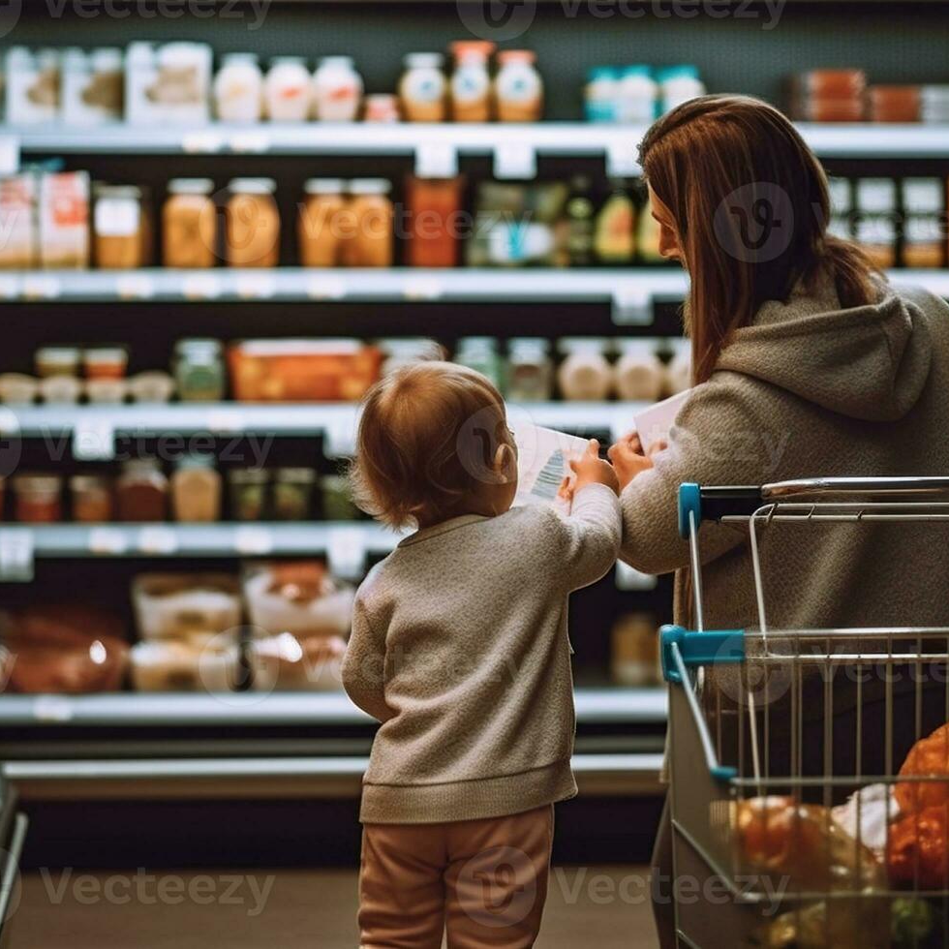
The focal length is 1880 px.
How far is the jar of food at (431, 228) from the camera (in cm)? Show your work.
Opposite edges: (434, 177), (434, 268)
Real size ≈ 21.1 cm
Apparent size = 268 − 177 = 91 px
Depth = focal length × real size ÷ apparent size = 1880 × 21.1 ÷ 91 = 435.9 cm
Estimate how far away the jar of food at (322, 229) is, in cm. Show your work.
Opposite edges: (324, 178), (318, 267)
Real size ≈ 20.5 cm
Apparent size = √((324 − 318)² + (267 − 178)²) = 89 px
Depth = focal length × real size ÷ apparent size = 1880 × 20.5 ÷ 89 = 433.0 cm
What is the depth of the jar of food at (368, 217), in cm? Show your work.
Opposite edges: (370, 178), (367, 267)
Real size ≈ 20.7 cm
Apparent size = √((370 − 367)² + (267 − 178)²) = 89 px
Depth = focal length × real size ÷ apparent size = 1880 × 20.7 ÷ 89 = 437.3 cm
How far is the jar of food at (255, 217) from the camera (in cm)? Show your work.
Opposite edges: (252, 177), (252, 268)
Real size ≈ 20.9 cm
Apparent size = 268 − 177 = 91 px
Depth = focal length × real size ÷ apparent size = 1880 × 20.9 ÷ 91 = 431.8 cm
